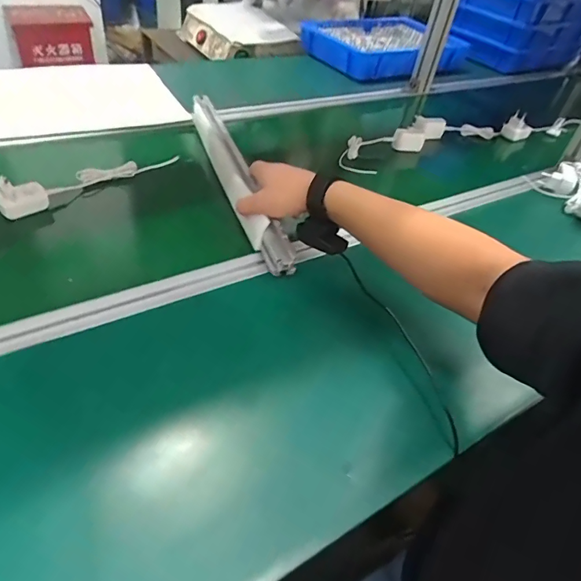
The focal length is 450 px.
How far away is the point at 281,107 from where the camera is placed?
38.82 inches

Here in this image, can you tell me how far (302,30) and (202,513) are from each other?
4.188 feet

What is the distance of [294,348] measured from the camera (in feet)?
1.669

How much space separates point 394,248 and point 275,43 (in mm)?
1069

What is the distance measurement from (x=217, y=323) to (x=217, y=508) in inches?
7.55

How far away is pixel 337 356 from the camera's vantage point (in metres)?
0.504

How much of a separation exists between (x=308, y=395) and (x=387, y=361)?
0.314 feet

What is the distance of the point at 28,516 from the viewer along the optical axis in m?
0.409

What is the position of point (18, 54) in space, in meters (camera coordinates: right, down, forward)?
(-1.280, -1.110, 2.053)

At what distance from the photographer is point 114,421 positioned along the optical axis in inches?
18.65

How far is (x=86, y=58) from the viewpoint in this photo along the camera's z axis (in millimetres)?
2135

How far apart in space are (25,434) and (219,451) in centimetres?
19.0

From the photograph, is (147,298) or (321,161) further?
(321,161)

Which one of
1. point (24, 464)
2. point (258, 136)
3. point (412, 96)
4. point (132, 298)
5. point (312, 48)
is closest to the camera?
point (24, 464)

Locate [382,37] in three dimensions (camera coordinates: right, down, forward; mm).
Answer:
(276, -758, 1315)

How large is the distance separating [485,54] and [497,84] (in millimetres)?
106

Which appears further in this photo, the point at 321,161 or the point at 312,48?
the point at 321,161

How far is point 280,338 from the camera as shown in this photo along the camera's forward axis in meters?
0.510

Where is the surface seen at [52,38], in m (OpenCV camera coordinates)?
(-1.118, -1.187, 2.054)

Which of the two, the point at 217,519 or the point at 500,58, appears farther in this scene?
the point at 500,58

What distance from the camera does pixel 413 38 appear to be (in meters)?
1.336

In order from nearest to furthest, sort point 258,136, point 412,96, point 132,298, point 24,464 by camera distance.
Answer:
point 24,464, point 132,298, point 412,96, point 258,136

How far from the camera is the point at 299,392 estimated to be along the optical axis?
0.507 m
